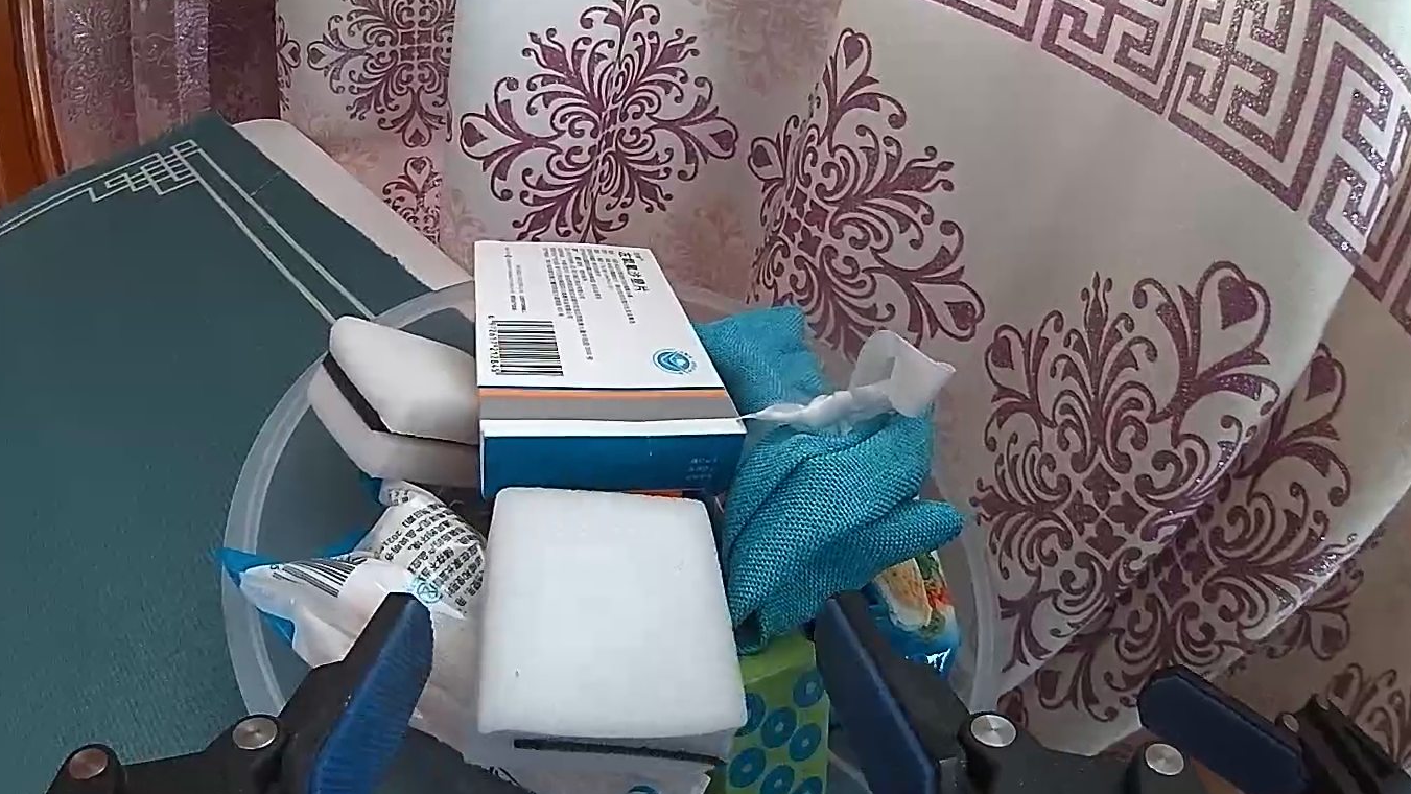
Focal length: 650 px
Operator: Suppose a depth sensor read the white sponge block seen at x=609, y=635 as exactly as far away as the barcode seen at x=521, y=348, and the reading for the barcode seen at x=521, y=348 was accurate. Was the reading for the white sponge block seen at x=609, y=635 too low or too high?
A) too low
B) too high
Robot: B
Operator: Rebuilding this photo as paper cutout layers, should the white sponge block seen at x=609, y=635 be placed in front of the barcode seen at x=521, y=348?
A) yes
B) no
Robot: A
